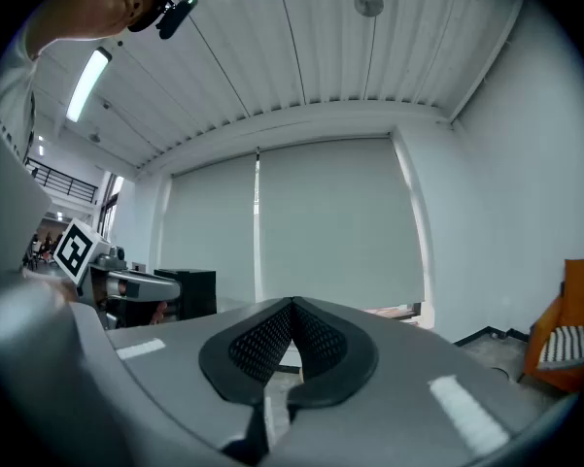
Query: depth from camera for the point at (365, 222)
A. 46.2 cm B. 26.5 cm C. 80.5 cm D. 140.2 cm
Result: D
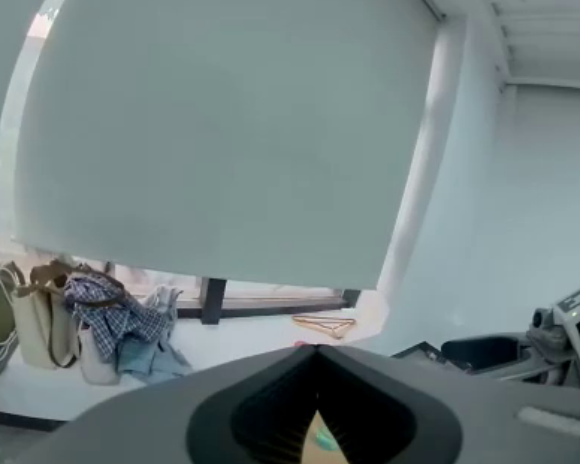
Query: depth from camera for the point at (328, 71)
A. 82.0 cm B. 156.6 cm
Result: A
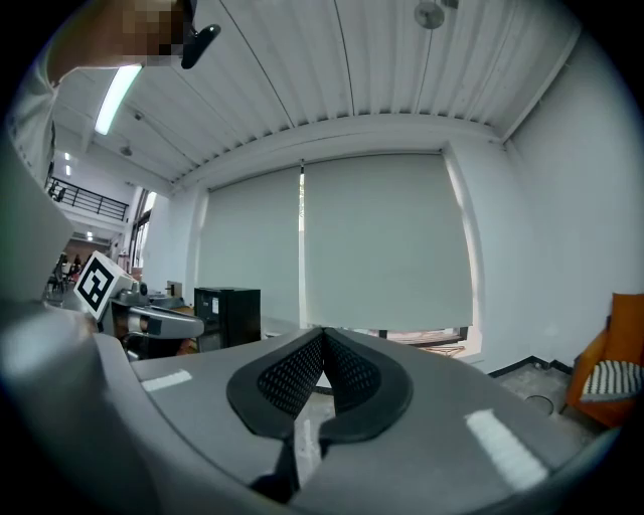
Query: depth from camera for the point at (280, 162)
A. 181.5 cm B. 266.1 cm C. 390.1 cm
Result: A
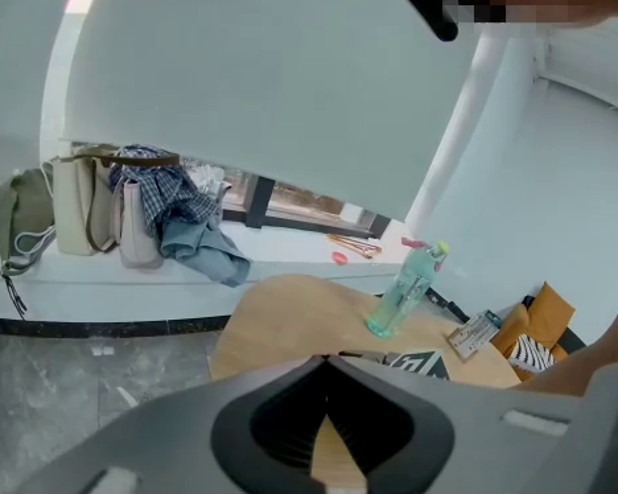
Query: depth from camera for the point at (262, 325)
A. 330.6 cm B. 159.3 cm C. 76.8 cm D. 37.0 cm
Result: D
